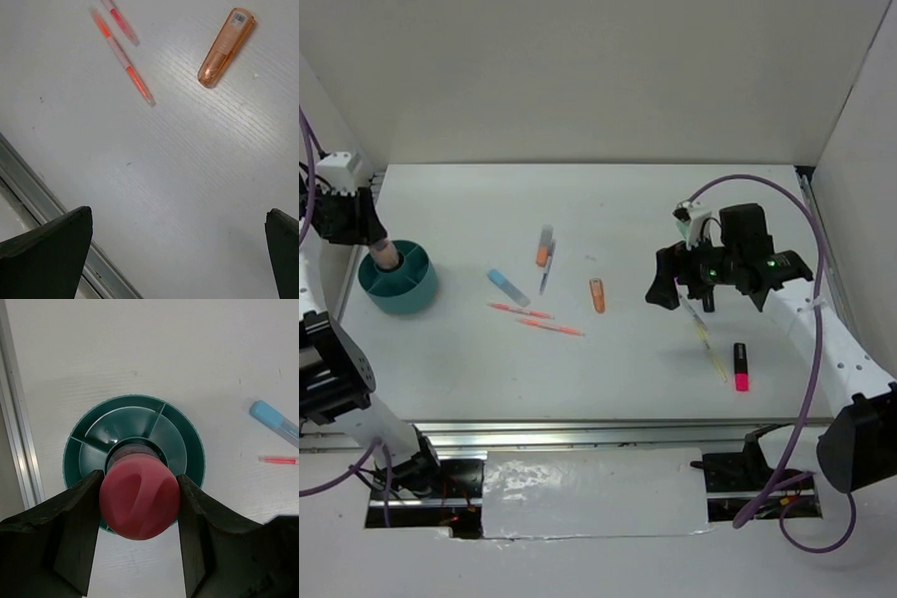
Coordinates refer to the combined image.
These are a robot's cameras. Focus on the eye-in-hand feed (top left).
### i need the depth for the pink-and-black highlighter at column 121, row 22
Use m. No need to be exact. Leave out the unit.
0.37

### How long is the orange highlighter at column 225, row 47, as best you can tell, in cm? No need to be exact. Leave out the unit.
9

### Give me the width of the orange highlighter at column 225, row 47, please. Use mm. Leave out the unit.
26

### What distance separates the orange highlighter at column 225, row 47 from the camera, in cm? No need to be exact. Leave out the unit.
32

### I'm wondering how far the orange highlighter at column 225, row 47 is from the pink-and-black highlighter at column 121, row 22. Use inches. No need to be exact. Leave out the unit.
6

